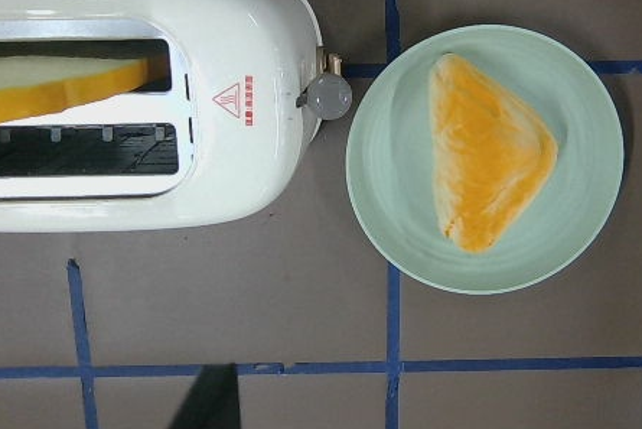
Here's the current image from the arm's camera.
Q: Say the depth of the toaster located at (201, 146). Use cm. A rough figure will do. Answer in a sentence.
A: From the look of it, the toaster is 33 cm from the camera.
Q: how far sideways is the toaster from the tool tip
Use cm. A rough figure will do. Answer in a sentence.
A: In the left-right direction, the toaster is displaced from the claw by 11 cm left.
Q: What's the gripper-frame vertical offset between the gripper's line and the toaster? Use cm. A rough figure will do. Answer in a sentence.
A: In the end effector frame, the vertical misalignment between the approach axis and the toaster is 3 cm up.
